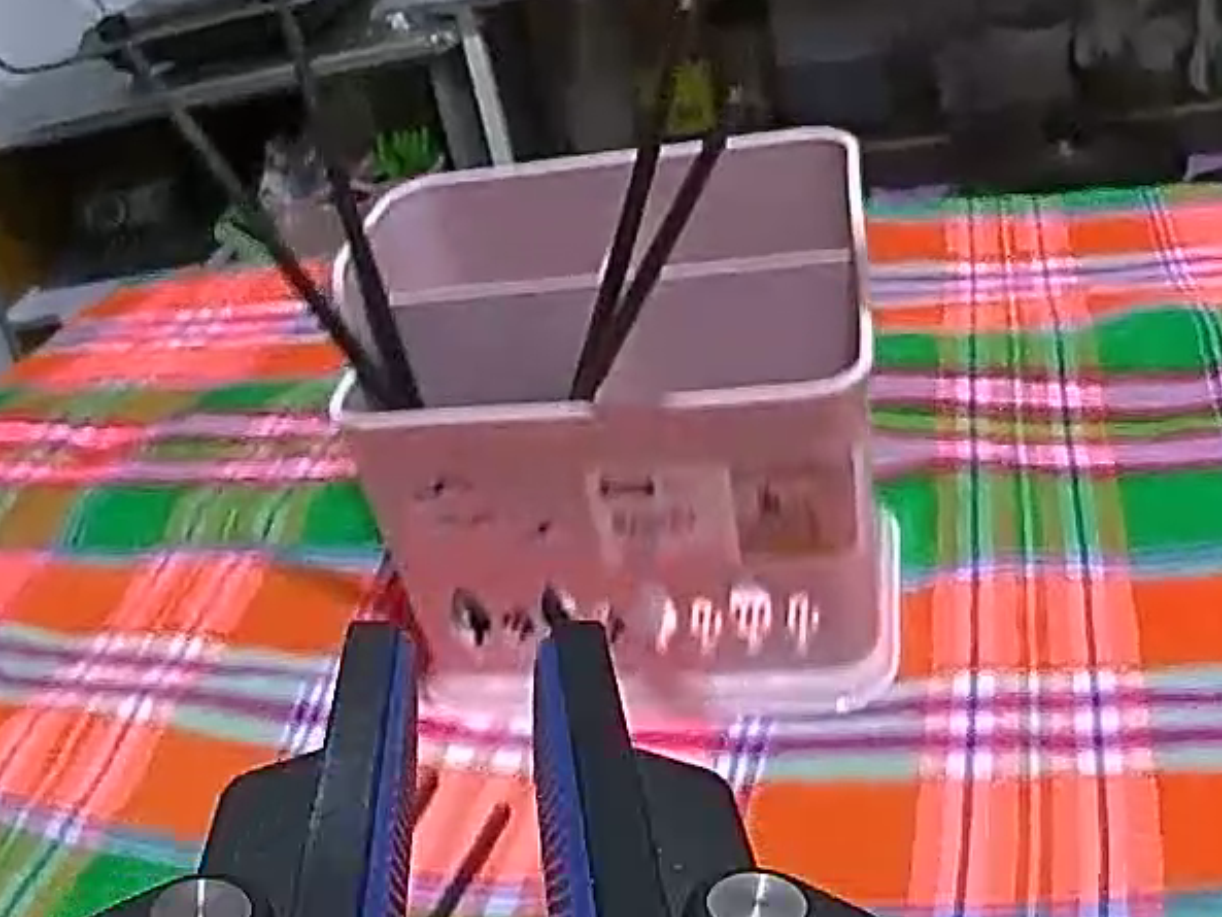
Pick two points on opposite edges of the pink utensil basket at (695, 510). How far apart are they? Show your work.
Real span ≈ 16.9 cm
Opposite edges: (584, 157), (635, 707)
Apparent span = √((635 − 584)² + (707 − 157)²) = 552 px
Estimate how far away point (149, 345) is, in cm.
73.0
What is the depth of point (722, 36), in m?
1.64
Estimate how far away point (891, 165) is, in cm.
162.0
